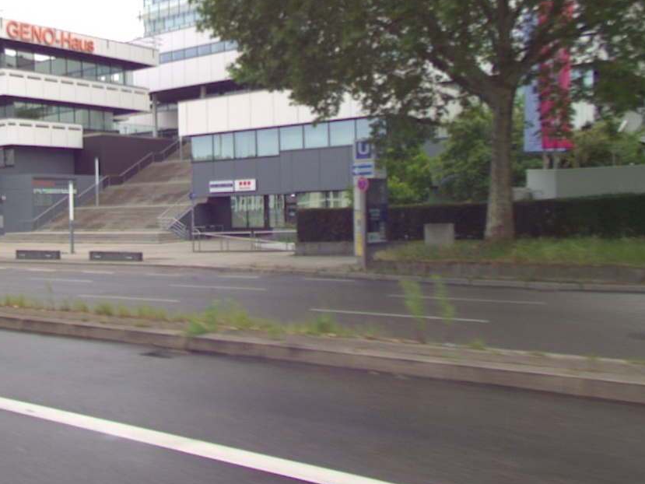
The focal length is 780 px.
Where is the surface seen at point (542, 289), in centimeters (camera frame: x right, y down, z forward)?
(472, 101, 1848)

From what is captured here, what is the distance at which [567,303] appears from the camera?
16.1 m

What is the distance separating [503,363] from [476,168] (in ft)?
89.5

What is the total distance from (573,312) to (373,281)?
7821 millimetres

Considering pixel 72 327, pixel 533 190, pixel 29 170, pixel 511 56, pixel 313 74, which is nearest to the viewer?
pixel 72 327

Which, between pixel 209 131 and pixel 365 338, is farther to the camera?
pixel 209 131

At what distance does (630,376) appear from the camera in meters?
7.01

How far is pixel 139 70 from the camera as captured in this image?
7192cm

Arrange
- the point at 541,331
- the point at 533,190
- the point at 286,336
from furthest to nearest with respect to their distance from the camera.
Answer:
the point at 533,190 > the point at 541,331 > the point at 286,336

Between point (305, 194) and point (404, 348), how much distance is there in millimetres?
35846

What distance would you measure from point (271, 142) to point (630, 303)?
119 feet

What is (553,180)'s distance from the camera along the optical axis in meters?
27.6

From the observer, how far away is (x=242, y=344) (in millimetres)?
8718

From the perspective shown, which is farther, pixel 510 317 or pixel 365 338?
pixel 510 317

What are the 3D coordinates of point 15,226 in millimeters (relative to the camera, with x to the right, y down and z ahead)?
(-24649, -1204, 59258)

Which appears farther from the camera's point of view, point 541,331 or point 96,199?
point 96,199

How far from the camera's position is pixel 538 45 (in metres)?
20.5

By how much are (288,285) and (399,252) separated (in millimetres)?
4179

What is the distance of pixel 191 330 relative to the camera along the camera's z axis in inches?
365

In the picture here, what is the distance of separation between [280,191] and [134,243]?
32.8 feet

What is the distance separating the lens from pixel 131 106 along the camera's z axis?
70.4 meters

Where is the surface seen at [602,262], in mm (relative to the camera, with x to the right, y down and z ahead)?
(6149, 427, 19137)

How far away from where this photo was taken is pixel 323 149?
1906 inches
